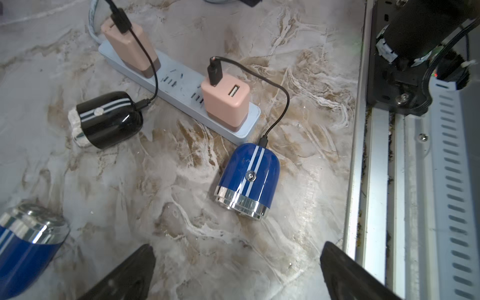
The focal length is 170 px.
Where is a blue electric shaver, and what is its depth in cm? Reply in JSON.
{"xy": [247, 184], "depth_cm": 15.8}
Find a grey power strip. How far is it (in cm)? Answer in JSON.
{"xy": [179, 80], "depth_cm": 20.4}
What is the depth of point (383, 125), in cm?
22.0
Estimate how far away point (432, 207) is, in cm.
18.7
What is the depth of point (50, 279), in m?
0.162
